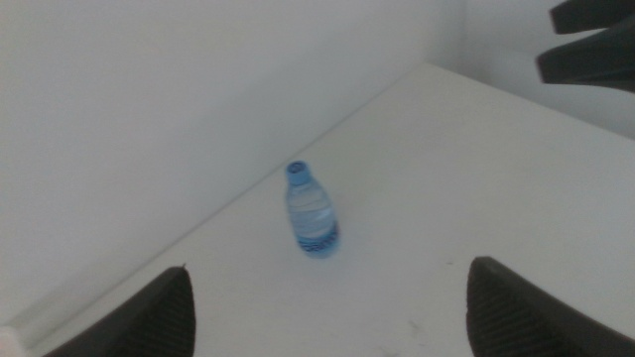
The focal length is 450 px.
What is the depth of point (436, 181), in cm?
71.9
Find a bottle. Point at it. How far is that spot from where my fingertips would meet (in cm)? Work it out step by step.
Where the fingertips would meet: at (332, 295), depth ≈ 11.9 cm
Bottle: at (310, 207), depth ≈ 58.0 cm
Ahead = object depth - fingertip depth = 58.0 - 11.9 = 46.1 cm
Right of the fingertips ≈ -1.3 cm
Down from the fingertips ≈ 0.7 cm
Distance = √(ahead² + right² + down²) = √(46.1² + (-1.3)² + 0.7²) = 46.1 cm
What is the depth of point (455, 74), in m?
0.891
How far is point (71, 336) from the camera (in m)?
0.661
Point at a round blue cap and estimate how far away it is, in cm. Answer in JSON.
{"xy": [299, 173], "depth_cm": 54.7}
